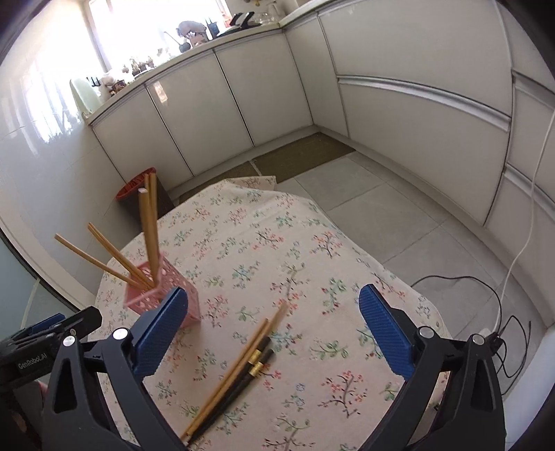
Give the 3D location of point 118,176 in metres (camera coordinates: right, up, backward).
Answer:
(-0.922, 0.316, -0.995)

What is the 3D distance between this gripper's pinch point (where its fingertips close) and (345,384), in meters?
0.162

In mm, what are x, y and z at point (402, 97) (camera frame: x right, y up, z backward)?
(397, 406, -476)

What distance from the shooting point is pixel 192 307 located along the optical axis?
11.67 inches

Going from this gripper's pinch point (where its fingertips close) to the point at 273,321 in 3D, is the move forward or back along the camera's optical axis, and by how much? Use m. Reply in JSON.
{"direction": "forward", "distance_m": 0.136}

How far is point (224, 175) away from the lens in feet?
4.114

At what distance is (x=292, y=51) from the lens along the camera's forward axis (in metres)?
0.884

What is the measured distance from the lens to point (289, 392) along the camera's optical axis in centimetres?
19.1

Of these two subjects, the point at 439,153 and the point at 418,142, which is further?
the point at 418,142

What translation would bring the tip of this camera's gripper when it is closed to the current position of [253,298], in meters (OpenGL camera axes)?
(-0.032, -0.064, -0.173)

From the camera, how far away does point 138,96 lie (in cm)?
79.7

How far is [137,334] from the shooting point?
0.064m

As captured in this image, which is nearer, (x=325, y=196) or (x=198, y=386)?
(x=198, y=386)

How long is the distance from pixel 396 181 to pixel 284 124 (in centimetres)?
75.3

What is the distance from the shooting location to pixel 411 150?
0.579 meters

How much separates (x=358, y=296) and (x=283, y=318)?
0.102 meters

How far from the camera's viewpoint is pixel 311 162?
3.456 ft

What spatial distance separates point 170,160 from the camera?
1.091 meters

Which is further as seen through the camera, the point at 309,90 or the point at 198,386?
the point at 309,90

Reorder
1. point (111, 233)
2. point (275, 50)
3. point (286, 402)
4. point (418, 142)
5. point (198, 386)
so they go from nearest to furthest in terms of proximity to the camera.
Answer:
point (286, 402) → point (198, 386) → point (418, 142) → point (111, 233) → point (275, 50)

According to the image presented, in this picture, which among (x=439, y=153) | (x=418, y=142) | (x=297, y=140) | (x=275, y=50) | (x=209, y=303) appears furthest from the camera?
(x=297, y=140)

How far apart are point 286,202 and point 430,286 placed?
1.442 ft

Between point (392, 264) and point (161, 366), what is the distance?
0.595 m

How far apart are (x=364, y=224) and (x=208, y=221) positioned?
0.487 meters

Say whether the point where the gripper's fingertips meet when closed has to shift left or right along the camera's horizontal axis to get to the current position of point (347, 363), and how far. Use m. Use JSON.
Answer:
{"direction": "right", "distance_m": 0.082}

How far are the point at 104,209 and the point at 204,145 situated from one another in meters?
0.651

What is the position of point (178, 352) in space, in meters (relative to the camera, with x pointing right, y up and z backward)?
(-0.146, -0.189, -0.265)
